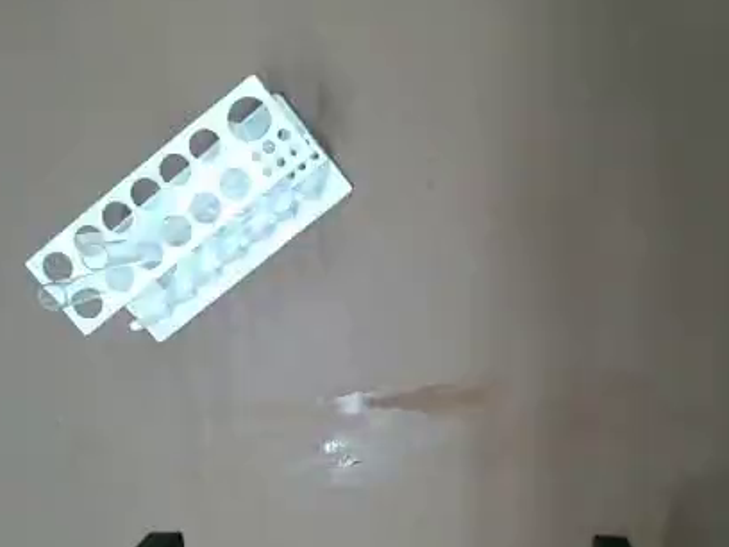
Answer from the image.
Input: What's the range from the camera to pixel (538, 67)? Round it. Spell it out.
Output: Fifty-seven centimetres.
Input: If I'm looking through this camera, how far away is pixel (701, 512)? Round it. Spell it out.
Output: Sixty centimetres.
Input: Kindly provide the distance between pixel (701, 512) and pixel (27, 25). Round it. Spell it out.
Output: Seventy-three centimetres.
Input: So how far away from us is pixel (513, 202) in this picture? Round it. Spell it out.
Output: Fifty-nine centimetres.
Input: Distance, pixel (229, 478) to pixel (399, 202)? Round it. Spell it out.
Output: Thirty centimetres.
Input: Let me know the depth of pixel (558, 202). Round it. Spell it out.
Output: Fifty-nine centimetres.
Input: What's the straight distance from pixel (538, 67) over to pixel (513, 202)? Round it. Spell it out.
Output: Eleven centimetres.
